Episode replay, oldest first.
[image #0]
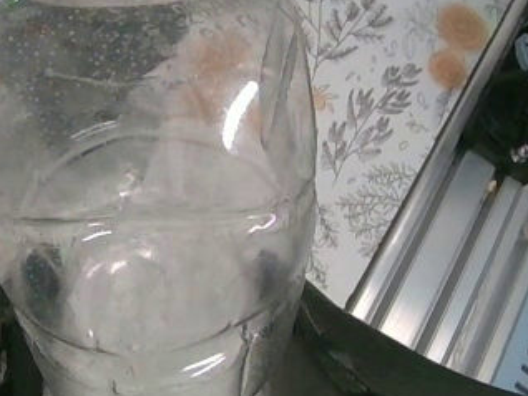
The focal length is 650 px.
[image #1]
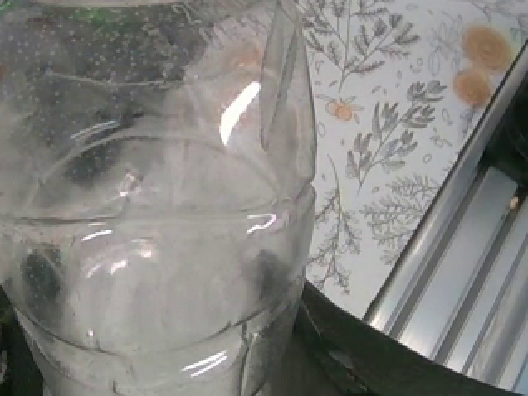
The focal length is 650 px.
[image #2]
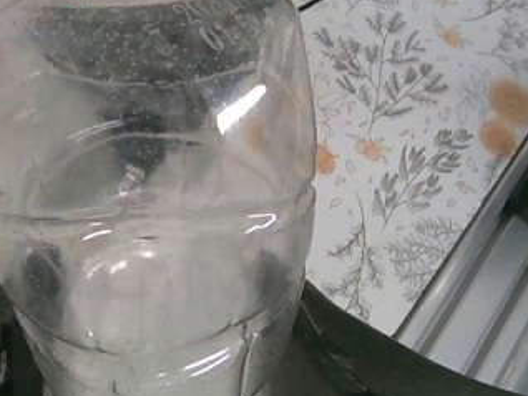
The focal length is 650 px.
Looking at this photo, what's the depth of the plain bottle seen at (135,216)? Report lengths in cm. 8.2
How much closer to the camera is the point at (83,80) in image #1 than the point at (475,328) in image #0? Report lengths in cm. 32.5
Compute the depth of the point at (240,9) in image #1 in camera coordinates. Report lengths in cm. 8.9
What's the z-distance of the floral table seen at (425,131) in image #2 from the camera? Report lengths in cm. 47.9
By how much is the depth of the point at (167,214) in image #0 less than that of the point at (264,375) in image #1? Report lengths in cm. 2.2
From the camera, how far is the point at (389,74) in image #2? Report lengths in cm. 49.2
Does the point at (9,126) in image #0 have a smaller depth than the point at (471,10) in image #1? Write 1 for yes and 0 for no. 1
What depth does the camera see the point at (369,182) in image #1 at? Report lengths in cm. 42.2
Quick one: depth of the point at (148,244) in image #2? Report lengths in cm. 8.2
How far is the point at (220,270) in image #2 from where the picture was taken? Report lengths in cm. 8.7
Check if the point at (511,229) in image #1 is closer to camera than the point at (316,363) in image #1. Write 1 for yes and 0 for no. 0
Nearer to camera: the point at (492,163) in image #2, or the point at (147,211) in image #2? point at (147,211) in image #2
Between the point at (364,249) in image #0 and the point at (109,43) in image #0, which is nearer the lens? point at (109,43) in image #0
